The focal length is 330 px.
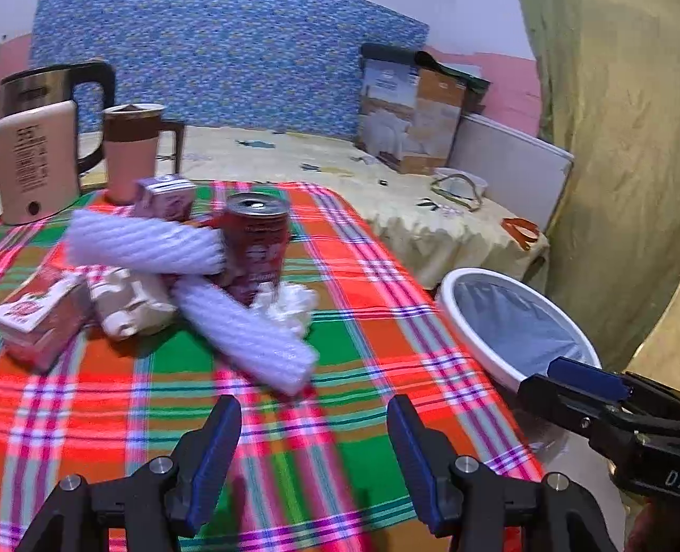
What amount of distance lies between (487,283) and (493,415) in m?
0.263

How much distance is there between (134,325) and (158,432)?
0.227ft

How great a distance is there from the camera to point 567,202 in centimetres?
97.7

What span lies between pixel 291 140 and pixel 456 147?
79.2 cm

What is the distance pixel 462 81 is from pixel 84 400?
161.1 centimetres

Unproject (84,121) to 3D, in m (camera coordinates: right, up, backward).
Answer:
(-1.080, 0.730, -0.987)

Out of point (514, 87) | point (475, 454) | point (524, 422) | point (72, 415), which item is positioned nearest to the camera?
point (72, 415)

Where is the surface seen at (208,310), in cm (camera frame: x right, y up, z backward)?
(-8.4, -2.1, -19.9)

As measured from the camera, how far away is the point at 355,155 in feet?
4.676

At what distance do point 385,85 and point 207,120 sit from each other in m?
0.807

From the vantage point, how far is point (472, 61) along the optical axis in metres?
1.345

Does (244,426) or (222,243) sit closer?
(244,426)

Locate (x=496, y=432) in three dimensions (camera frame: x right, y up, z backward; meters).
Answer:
(0.117, -0.110, -0.200)

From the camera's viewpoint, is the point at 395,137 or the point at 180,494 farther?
the point at 395,137

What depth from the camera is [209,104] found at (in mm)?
1245

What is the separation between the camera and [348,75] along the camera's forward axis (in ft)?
4.656

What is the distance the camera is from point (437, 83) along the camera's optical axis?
3.837ft

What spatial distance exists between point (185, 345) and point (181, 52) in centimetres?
144.6

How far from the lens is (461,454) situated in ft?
0.587

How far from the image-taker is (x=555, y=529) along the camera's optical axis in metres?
0.045

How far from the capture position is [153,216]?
0.253m

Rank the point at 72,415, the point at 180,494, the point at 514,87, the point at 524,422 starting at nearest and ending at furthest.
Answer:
the point at 180,494 → the point at 72,415 → the point at 524,422 → the point at 514,87

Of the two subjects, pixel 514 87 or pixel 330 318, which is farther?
pixel 514 87
